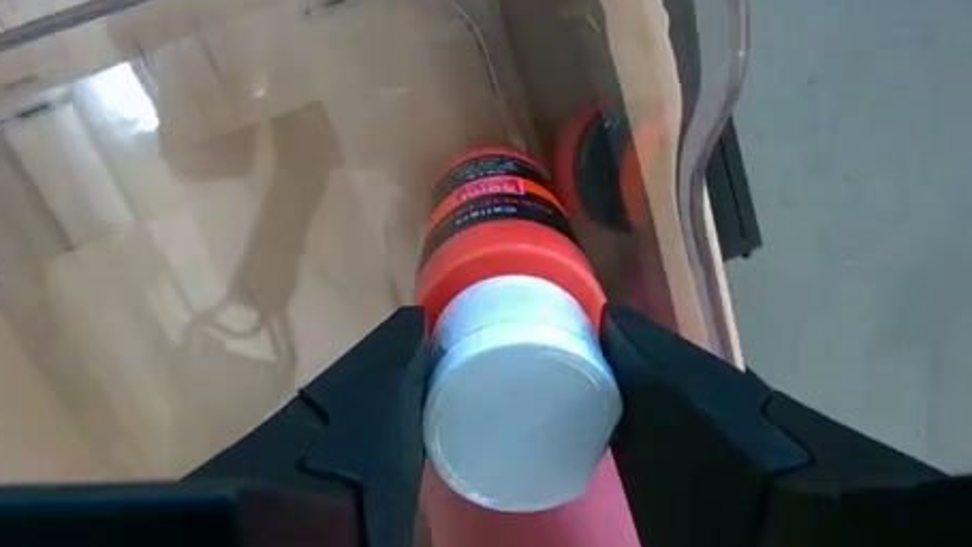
i need the depth for the white cap
Use centimetres. No need to be exact. About 9 cm.
In this image, is the white cap narrower than 1 cm? No.
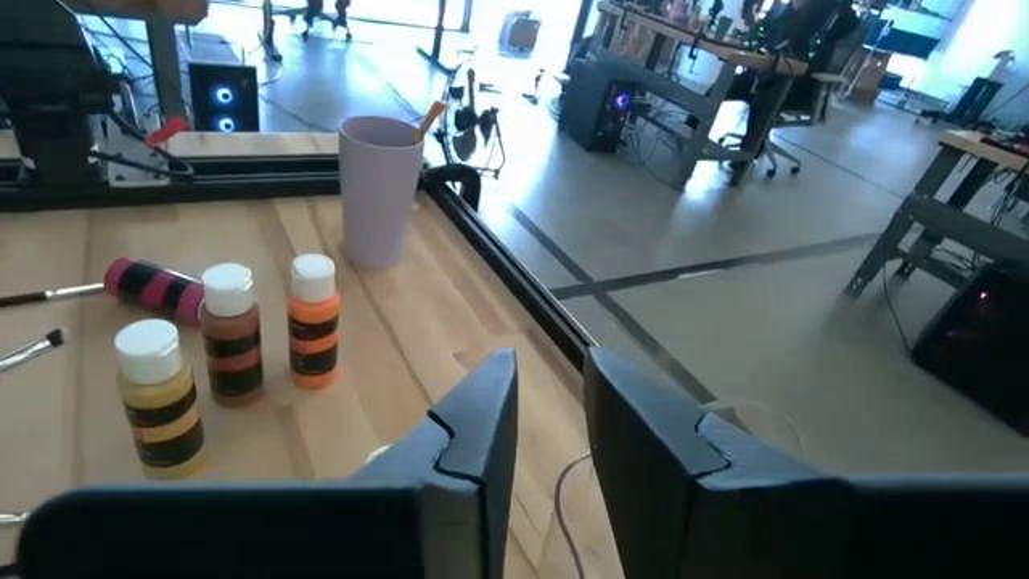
i need the depth for the orange bottle
Use centimetres. No need to be exact. About 34 cm.
In this image, is the orange bottle narrower than 6.5 cm? Yes.
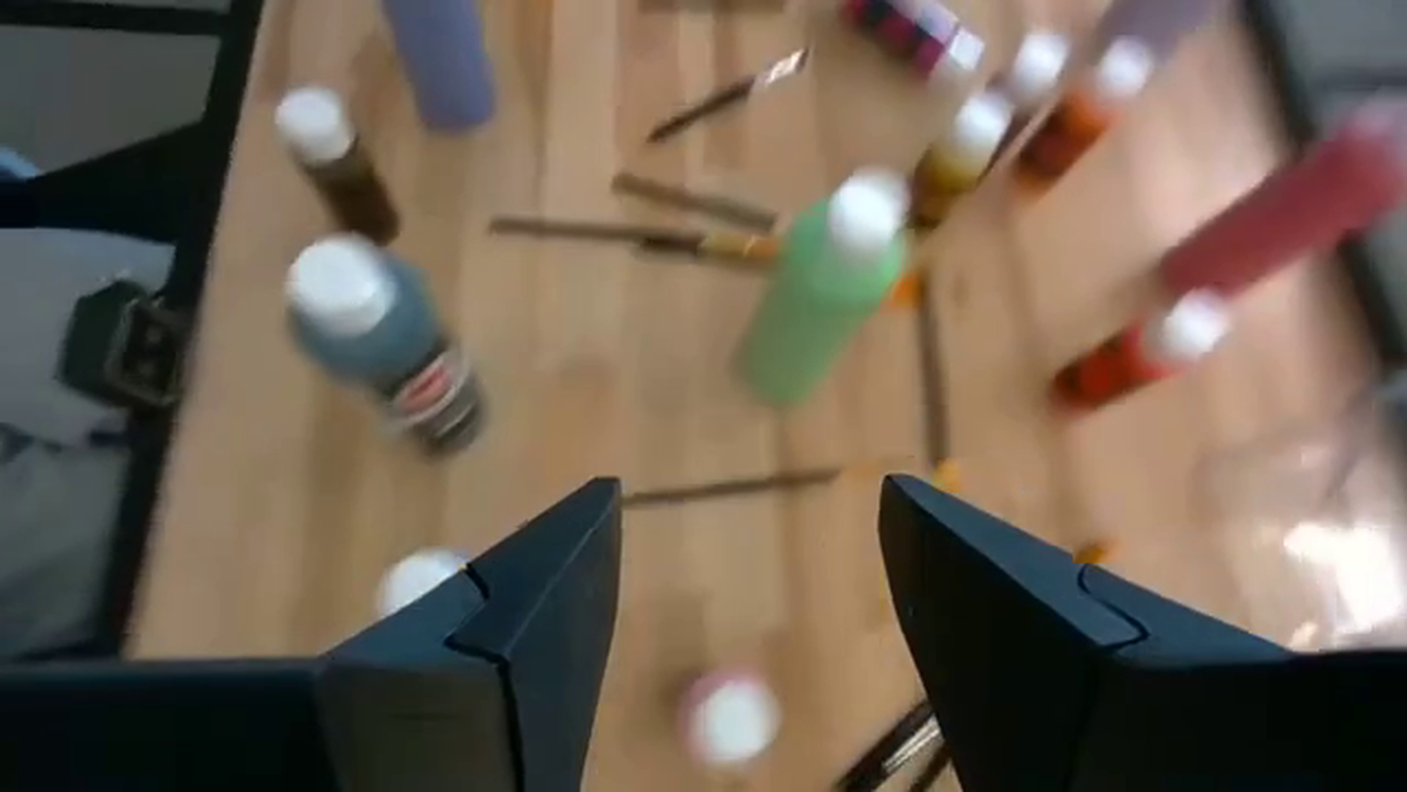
i need the depth for the pink bottle seen at [1322, 199]
Use centimetres. No need to be exact. About 37 cm.
